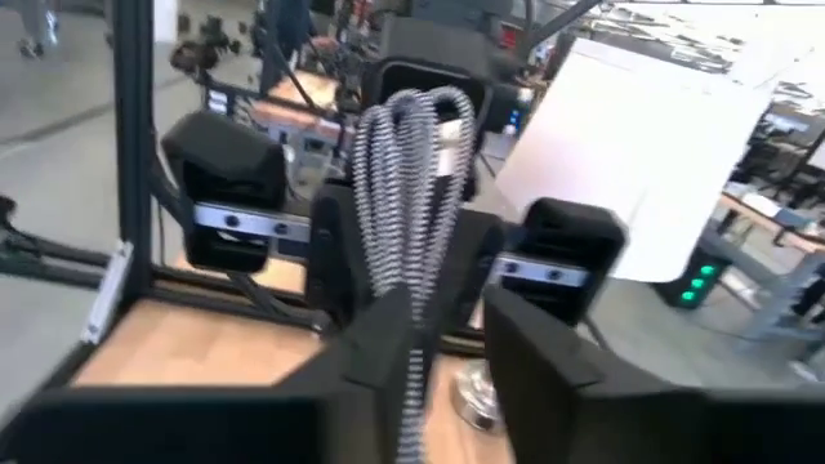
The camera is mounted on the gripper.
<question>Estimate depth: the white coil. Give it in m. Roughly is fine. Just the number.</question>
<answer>0.15</answer>
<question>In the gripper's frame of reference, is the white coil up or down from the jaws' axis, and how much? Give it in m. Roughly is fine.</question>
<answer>0.01 up</answer>
